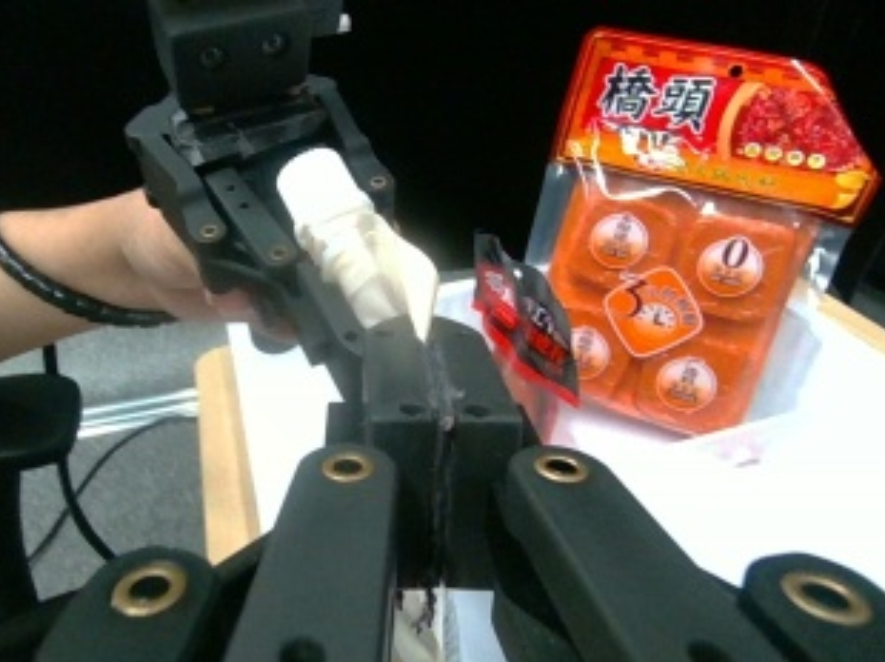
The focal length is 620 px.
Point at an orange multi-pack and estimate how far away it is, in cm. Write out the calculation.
Position in the image: (695, 243)
Endpoints: (650, 423), (743, 52)
Span in pixels = sqrt((743 - 650)^2 + (423 - 52)^2) = 382 px
Physical span: about 24.0 cm
Depth = focal length * physical span / span in pixels = 620 * 24.0 / 382 = 39.0 cm
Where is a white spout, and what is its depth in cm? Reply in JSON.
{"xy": [352, 243], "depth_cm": 14.1}
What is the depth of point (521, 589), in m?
0.07
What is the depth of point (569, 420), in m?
0.45
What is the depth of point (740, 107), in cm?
38.1
